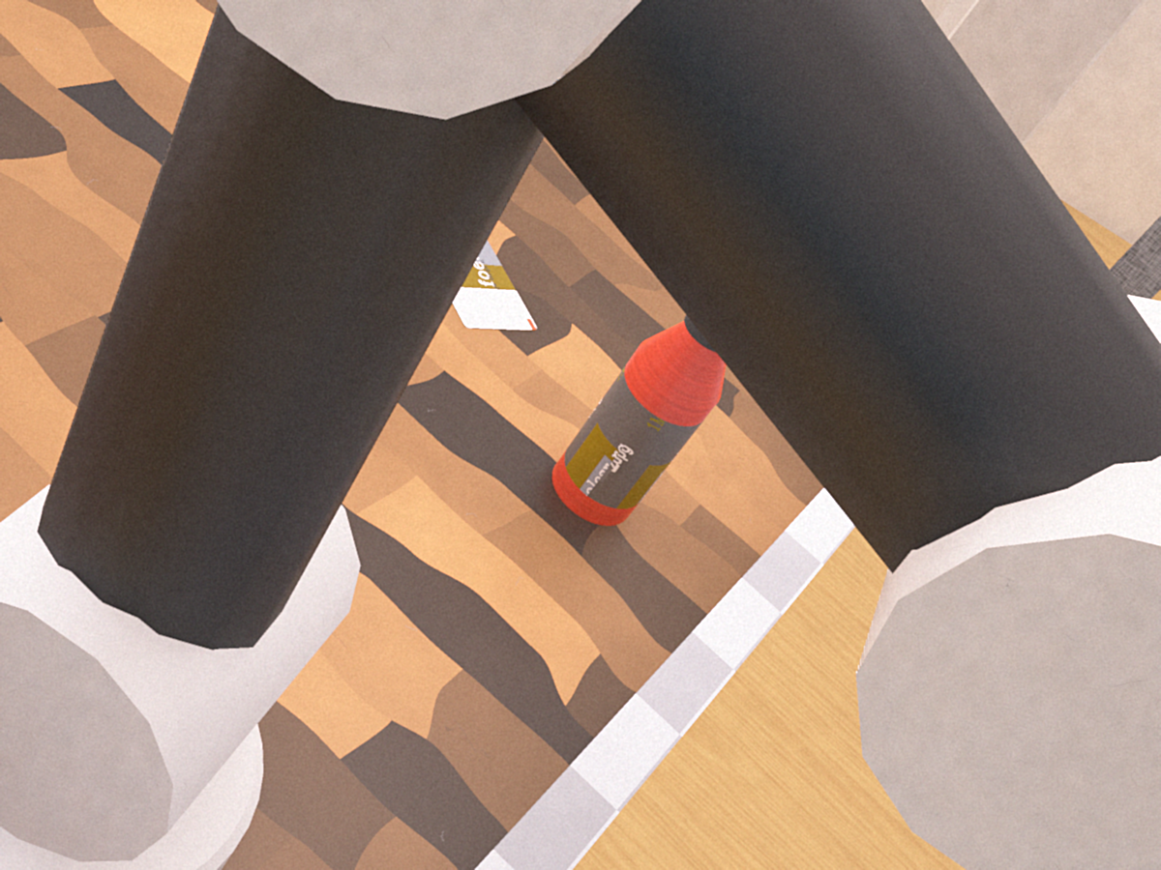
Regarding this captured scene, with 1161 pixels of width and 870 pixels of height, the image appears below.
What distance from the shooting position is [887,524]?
0.302 m

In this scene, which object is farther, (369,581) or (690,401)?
(690,401)

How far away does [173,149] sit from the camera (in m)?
0.321

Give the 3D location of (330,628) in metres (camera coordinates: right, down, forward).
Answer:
(-0.087, 0.068, 0.483)

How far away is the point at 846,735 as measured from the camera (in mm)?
1982

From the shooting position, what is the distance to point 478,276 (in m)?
0.869

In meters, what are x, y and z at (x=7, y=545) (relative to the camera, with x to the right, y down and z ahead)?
(-0.167, 0.032, 0.403)

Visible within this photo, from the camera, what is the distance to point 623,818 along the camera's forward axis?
1.687 meters

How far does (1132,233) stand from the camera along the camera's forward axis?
3.974m

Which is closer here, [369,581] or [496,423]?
[369,581]

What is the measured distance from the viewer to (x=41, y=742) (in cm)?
40.7

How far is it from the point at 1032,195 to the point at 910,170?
0.104 ft

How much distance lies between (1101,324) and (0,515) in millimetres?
465

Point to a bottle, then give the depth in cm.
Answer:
[640,424], 71.7 cm

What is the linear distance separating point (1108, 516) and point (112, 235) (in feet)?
1.956

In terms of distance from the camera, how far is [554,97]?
0.274 meters

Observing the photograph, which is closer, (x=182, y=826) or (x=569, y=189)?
(x=182, y=826)

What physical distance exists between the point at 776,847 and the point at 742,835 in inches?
2.00
